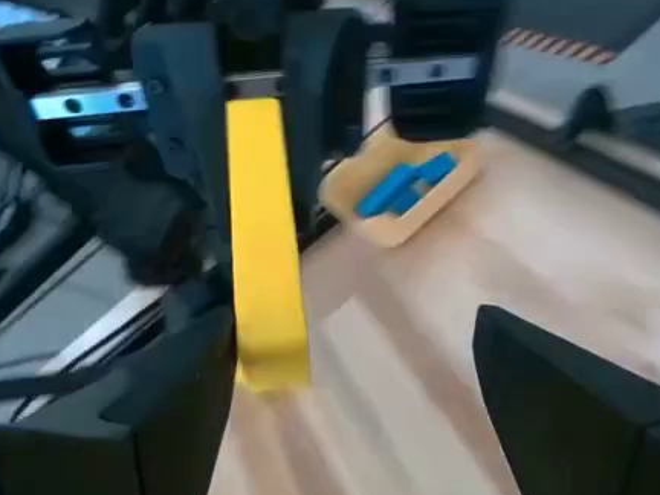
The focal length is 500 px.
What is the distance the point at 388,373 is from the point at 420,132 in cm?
26.1

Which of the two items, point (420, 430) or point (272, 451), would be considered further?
point (272, 451)

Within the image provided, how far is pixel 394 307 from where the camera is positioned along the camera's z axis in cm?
46.0

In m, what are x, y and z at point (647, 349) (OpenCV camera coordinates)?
(0.210, 0.067, 0.335)

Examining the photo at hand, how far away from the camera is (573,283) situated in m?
0.389

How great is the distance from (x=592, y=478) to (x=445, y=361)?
342 mm

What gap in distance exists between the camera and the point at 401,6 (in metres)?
0.179

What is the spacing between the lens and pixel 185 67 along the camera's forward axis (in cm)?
15.9

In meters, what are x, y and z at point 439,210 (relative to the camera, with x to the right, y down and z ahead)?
(0.110, -0.038, 0.508)

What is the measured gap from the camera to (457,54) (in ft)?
0.631

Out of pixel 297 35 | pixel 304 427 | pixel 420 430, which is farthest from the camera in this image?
pixel 304 427

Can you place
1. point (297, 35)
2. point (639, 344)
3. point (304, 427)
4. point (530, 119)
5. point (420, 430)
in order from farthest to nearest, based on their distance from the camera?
point (530, 119), point (304, 427), point (420, 430), point (639, 344), point (297, 35)

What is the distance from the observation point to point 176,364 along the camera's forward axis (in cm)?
7.5

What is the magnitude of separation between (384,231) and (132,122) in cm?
32.7

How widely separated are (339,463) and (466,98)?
30.4 centimetres

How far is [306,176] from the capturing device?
0.150 meters

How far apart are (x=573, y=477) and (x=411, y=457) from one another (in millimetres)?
320

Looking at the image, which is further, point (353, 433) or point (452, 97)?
point (353, 433)

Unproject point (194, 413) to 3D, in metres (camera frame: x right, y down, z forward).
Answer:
(-0.021, 0.026, 0.077)

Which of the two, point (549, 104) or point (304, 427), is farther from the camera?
point (549, 104)

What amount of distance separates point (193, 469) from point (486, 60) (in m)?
0.178

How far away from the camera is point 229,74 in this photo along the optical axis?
17.5cm

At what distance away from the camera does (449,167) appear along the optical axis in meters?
0.509
